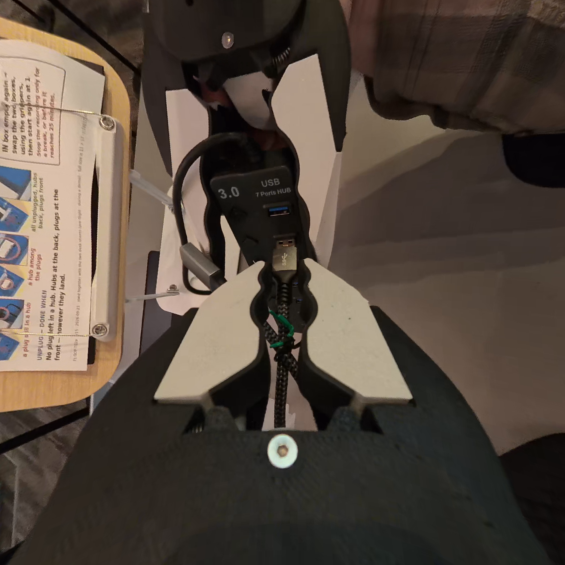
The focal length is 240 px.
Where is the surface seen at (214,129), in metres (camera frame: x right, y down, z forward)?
(-0.035, -0.079, 0.125)

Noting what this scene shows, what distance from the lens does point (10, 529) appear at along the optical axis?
7.281 ft

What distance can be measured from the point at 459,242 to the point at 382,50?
7.72 inches

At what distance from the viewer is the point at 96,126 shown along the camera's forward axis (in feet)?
0.723

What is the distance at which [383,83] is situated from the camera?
0.181m

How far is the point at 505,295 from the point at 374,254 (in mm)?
136

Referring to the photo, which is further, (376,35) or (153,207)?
(153,207)

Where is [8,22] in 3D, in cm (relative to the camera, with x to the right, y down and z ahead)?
(-23.5, -22.2, 21.0)

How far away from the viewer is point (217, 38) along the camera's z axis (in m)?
0.108

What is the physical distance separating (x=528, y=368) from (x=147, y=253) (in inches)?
22.20

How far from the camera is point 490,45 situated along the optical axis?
14.9 cm

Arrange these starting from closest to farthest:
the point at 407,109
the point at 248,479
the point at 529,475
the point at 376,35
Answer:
the point at 248,479
the point at 376,35
the point at 407,109
the point at 529,475

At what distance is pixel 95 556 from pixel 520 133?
350 mm

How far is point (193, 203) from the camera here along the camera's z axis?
13.6 centimetres

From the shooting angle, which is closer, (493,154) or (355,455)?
(355,455)

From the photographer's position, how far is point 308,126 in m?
0.113

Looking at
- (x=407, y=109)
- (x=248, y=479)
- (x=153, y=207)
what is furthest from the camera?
(x=153, y=207)

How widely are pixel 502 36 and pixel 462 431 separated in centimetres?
22.2

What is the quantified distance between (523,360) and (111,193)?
0.432 meters

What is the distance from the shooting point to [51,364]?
226 mm

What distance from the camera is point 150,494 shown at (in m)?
0.043

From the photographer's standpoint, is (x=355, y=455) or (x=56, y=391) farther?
(x=56, y=391)

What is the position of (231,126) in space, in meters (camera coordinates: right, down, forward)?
(-0.031, -0.093, 0.145)
